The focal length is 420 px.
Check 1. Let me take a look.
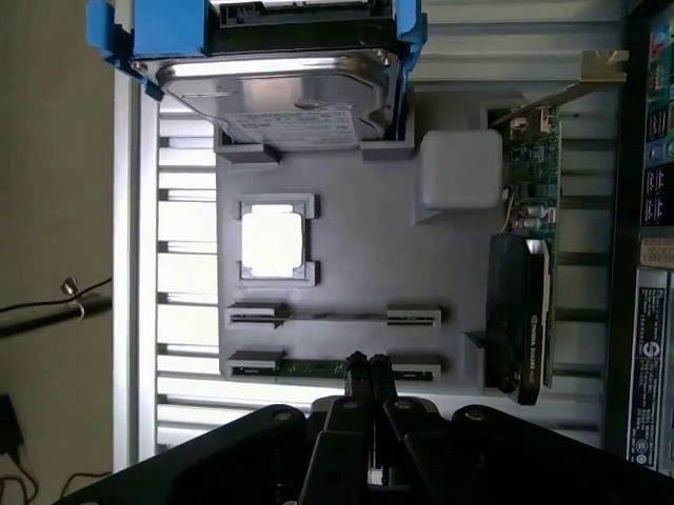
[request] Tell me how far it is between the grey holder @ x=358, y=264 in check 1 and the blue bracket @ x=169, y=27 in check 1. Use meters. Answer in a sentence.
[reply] The distance of the grey holder @ x=358, y=264 in check 1 from the blue bracket @ x=169, y=27 in check 1 is about 0.185 m.
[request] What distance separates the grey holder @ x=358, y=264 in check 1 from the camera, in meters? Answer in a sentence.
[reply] The camera is separated from the grey holder @ x=358, y=264 in check 1 by 0.290 m.
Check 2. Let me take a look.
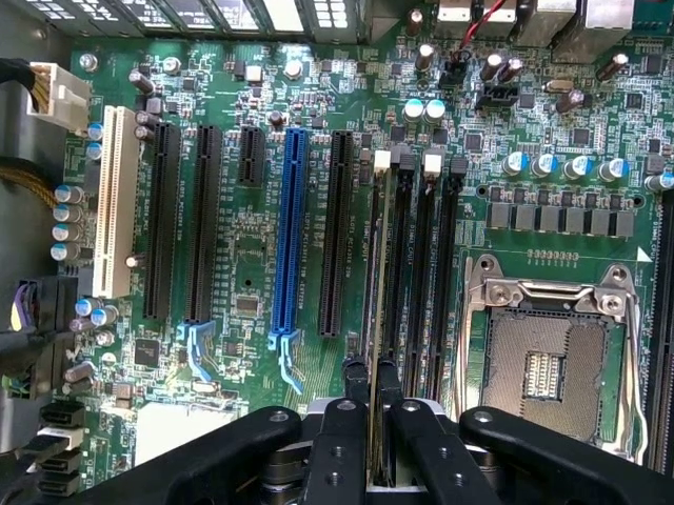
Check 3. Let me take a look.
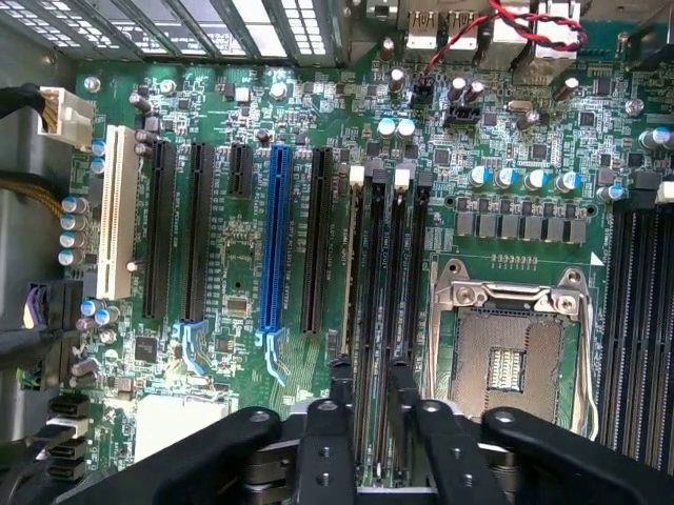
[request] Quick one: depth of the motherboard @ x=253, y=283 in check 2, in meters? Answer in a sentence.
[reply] In camera coordinates, the motherboard @ x=253, y=283 in check 2 has a depth of 0.195 m.
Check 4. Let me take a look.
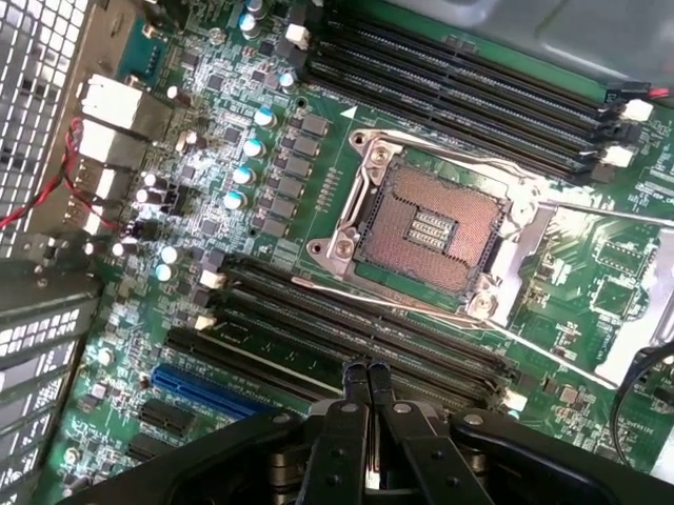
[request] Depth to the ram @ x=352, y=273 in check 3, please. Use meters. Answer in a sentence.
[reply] Measured from the camera, the ram @ x=352, y=273 in check 3 is 0.205 m away.
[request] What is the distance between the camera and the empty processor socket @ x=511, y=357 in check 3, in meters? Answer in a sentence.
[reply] Measured from the camera, the empty processor socket @ x=511, y=357 in check 3 is 0.200 m away.
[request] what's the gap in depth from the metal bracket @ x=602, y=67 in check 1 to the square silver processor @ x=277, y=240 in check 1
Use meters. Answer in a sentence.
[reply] The square silver processor @ x=277, y=240 in check 1 is more remote from the camera than the metal bracket @ x=602, y=67 in check 1 by 0.120 m.
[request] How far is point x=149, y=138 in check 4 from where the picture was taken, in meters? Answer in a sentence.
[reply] Point x=149, y=138 in check 4 is at a depth of 0.199 m.
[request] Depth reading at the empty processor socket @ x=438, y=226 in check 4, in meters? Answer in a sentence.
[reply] The image puts the empty processor socket @ x=438, y=226 in check 4 at a depth of 0.198 m.
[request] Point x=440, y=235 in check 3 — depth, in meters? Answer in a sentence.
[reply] The camera sees point x=440, y=235 in check 3 at a depth of 0.204 m.
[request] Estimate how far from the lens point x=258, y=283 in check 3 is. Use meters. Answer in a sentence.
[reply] The image puts point x=258, y=283 in check 3 at a depth of 0.213 m.
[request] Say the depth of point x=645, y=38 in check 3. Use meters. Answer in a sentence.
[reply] Measured from the camera, point x=645, y=38 in check 3 is 0.186 m away.
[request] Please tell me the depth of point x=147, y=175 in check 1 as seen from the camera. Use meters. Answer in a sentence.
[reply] Relative to the camera, point x=147, y=175 in check 1 sits at a depth of 0.314 m.
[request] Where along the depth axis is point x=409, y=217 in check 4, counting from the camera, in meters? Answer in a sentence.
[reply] The distance from the camera to point x=409, y=217 in check 4 comes out to 0.197 m.
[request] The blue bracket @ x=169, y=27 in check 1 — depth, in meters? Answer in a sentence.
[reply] Along the camera's viewing axis, the blue bracket @ x=169, y=27 in check 1 is 0.142 m out.
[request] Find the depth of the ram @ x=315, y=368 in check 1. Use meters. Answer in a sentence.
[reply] The ram @ x=315, y=368 in check 1 sits 0.283 m from the camera.
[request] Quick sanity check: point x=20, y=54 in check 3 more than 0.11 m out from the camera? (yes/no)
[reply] Yes.
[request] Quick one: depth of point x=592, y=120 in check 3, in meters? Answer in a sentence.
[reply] Point x=592, y=120 in check 3 is at a depth of 0.197 m.
